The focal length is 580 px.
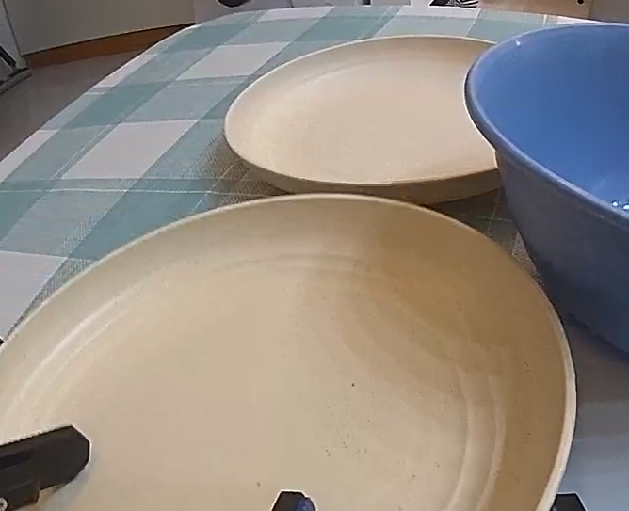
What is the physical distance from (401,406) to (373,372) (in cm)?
1.6

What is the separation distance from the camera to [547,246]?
15.0cm

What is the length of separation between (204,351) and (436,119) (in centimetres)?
20.3

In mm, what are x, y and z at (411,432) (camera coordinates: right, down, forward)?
(27, 50, 156)

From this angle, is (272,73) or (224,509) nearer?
(224,509)

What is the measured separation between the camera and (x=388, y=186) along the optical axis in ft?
0.770

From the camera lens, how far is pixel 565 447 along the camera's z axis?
115 mm

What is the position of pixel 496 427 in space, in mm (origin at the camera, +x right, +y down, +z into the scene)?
(49, 47, 146)

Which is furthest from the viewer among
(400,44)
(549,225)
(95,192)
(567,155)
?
(400,44)

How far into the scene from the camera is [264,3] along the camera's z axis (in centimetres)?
173.7

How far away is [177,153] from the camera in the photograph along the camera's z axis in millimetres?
356

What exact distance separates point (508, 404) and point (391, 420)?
34mm

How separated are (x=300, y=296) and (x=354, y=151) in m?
0.129

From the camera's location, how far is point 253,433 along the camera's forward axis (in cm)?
16.9

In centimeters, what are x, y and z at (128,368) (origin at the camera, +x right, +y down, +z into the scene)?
(-6.9, 3.8, 20.1)

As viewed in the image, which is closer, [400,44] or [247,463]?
[247,463]

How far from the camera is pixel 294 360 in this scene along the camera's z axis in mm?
189

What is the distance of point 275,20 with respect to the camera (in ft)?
1.841

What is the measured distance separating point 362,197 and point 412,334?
6.2 centimetres

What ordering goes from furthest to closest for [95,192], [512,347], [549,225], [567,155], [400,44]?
[400,44], [95,192], [567,155], [512,347], [549,225]

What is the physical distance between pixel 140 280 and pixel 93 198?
0.445 ft

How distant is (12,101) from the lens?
7.196 feet
